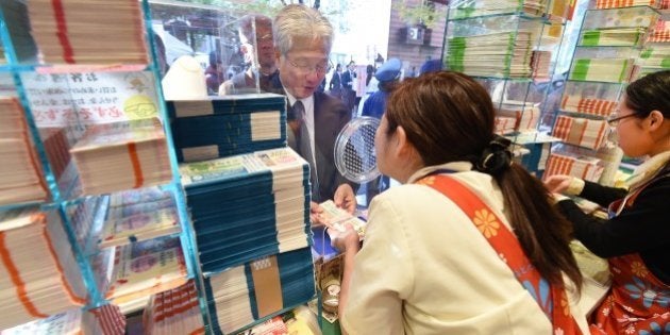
Q1. depth from camera for the hair tie at (x=495, y=156)
In centimeters, please. Digits only.
A1. 70.2

Q2. Could you work out the distance between the man's eyeglasses at (x=310, y=67) and point (x=102, y=30) in centimeters? Digits only.
A2. 62.7

Q3. For this image, is the man's eyeglasses at (x=310, y=67) less than 53 centimeters away from the camera? (yes/no)
A3. No

